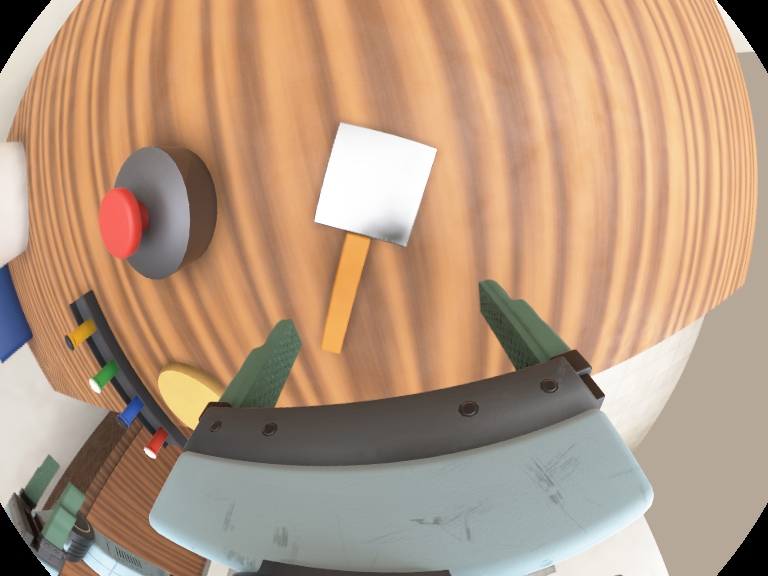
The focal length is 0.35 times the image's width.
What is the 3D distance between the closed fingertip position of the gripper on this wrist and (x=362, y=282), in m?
0.06

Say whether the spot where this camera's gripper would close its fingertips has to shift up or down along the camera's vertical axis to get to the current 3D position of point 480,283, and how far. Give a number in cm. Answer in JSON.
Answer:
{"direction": "up", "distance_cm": 1.9}

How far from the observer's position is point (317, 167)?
169mm

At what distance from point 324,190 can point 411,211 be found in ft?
0.20

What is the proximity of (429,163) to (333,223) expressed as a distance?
0.259 ft

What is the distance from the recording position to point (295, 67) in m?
0.14

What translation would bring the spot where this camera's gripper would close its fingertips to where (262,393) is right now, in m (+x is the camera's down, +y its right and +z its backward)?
(0.031, -0.055, 0.047)

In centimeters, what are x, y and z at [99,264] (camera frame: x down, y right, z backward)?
(-3.0, -36.4, -19.7)

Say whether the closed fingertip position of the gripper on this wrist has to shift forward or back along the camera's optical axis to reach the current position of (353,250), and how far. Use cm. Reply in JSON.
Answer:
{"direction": "forward", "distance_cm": 3.5}

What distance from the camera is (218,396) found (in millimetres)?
245

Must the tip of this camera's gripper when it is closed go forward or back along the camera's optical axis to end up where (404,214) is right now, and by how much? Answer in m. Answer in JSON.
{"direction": "forward", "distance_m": 0.027}

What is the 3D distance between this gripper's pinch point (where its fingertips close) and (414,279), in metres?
0.06

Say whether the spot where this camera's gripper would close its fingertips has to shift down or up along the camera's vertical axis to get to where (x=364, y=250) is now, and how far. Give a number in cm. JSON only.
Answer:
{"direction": "up", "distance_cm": 4.3}

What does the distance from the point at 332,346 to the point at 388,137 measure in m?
0.17

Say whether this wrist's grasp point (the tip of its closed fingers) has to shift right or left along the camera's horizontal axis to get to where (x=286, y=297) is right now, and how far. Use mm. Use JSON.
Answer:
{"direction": "left", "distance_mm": 81}

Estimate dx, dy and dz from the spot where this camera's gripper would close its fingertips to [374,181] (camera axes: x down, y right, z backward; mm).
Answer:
(-88, -7, -18)

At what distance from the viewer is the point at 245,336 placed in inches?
8.90

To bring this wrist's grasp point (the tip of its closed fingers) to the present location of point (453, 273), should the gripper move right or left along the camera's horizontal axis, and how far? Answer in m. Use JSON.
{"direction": "right", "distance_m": 0.053}

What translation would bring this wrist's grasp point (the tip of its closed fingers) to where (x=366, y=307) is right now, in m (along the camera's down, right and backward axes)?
(-0.001, -0.015, -0.059)

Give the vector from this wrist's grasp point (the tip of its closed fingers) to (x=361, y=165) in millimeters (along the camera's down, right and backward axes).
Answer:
(-99, -16, -14)
